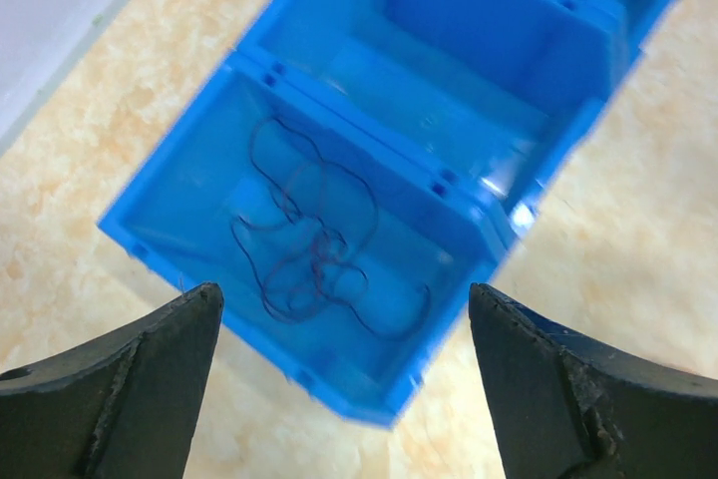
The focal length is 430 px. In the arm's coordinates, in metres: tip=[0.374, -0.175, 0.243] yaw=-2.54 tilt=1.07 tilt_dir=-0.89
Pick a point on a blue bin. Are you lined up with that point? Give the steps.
Blue bin: pixel (335, 189)
Where the gripper would land if lowered straight down: (383, 313)
Offset right in the image: about -0.040 m
Offset up in the image: about 0.108 m
Image right, in the arm's axes = (cos(yaw), sin(yaw)) = (cos(-2.54), sin(-2.54)) = (-0.824, -0.566)
Image up, in the arm's axes = (-sin(yaw), cos(yaw)) = (0.566, -0.824)
Move = offset right * image right + offset up * image up = -0.040 * (-0.824, -0.566) + 0.108 * (0.566, -0.824) = (0.094, -0.066) m
Target = tip + move = (0.374, -0.175) + (0.094, -0.066) = (0.468, -0.241) m
Distance to move = sqrt(0.094^2 + (-0.066)^2) = 0.115 m
Lined up (within 0.02 m)? 0.115 >= 0.02, so no
